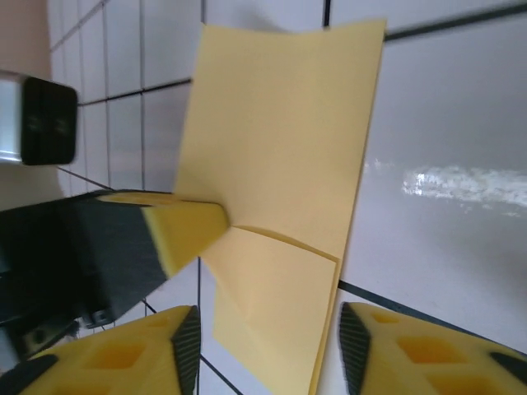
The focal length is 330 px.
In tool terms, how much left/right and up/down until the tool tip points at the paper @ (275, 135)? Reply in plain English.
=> It needs 0.4 cm right and 2.8 cm up.
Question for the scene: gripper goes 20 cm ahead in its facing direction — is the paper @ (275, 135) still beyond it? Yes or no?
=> no
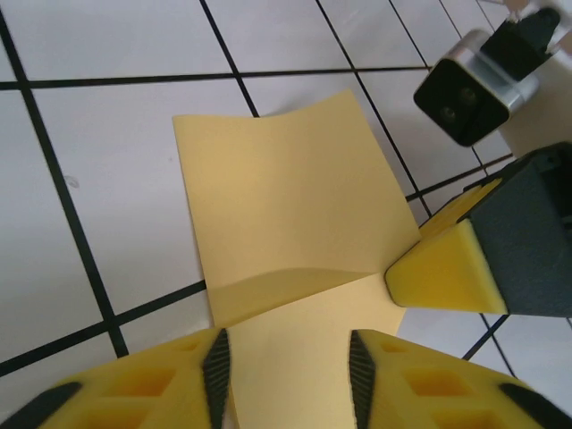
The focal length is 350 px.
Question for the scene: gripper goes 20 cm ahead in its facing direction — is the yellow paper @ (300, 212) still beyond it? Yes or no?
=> no
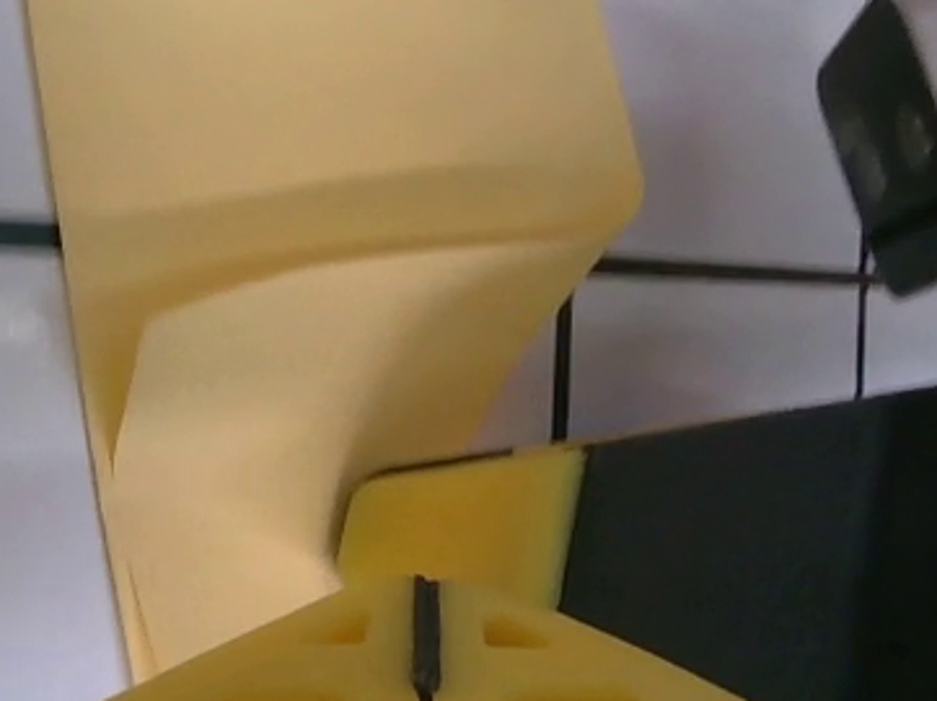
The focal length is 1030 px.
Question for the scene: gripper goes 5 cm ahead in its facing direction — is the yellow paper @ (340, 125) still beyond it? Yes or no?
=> yes
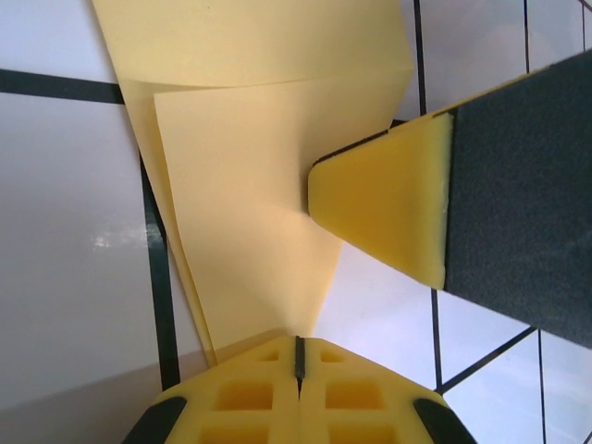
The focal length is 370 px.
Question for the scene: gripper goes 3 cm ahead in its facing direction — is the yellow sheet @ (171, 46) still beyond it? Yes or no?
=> no
